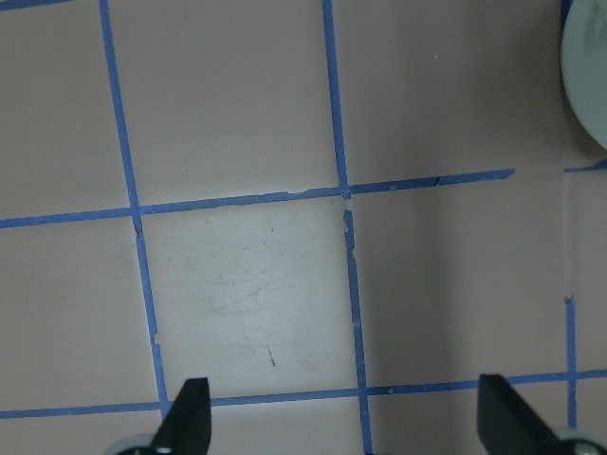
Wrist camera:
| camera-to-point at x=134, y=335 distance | 52 cm |
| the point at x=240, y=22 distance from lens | 46 cm |
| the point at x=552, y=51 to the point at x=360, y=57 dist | 19 cm |
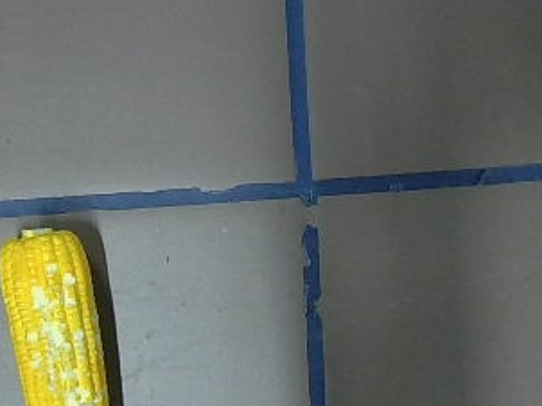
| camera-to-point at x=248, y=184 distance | 49 cm |
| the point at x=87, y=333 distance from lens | 46 cm |
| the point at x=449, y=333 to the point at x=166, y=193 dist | 19 cm |
